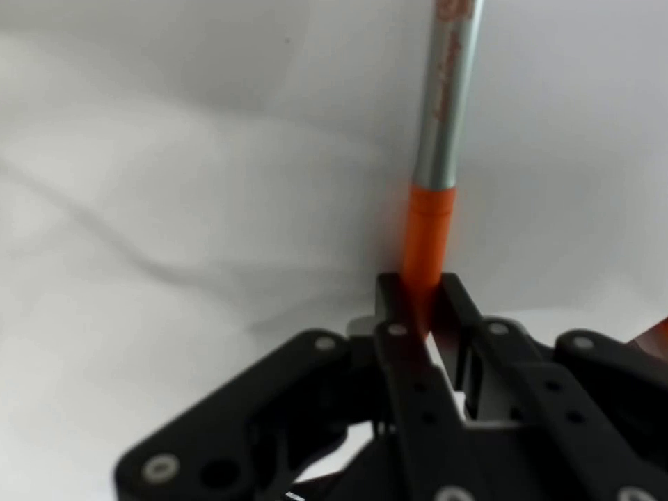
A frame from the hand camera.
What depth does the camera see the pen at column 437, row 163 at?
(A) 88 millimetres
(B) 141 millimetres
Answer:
(B) 141 millimetres
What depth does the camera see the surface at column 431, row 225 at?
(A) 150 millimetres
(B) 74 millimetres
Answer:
(A) 150 millimetres
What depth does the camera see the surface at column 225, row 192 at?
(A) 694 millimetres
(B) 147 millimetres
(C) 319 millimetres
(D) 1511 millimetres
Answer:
(B) 147 millimetres
